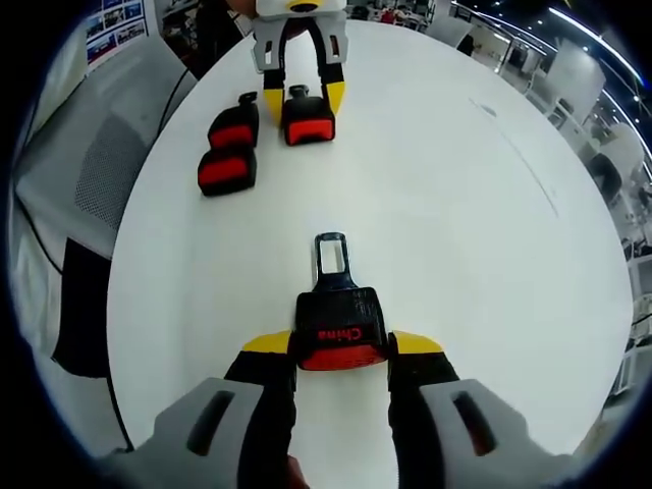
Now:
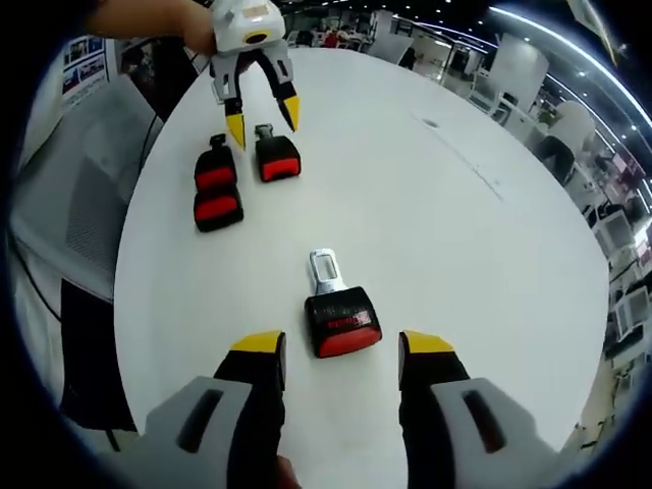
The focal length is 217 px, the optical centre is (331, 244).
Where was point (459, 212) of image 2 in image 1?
[511, 215]
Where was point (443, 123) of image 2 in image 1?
[500, 115]
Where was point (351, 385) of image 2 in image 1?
[336, 406]
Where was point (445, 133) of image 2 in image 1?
[501, 125]
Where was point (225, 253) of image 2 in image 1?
[227, 221]
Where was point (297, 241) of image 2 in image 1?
[311, 218]
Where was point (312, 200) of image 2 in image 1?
[339, 171]
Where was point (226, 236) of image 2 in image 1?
[231, 202]
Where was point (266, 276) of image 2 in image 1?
[265, 255]
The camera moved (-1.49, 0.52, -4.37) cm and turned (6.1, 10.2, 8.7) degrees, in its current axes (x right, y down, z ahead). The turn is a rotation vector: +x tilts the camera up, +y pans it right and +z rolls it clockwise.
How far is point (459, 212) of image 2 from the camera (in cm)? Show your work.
Match in image 1: (511, 215)
Lens distortion: too large to triangulate
Estimated depth ~ 28.0 cm
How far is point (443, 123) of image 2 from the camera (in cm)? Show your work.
Match in image 1: (500, 115)
Lens distortion: too large to triangulate
Estimated depth ~ 47.4 cm
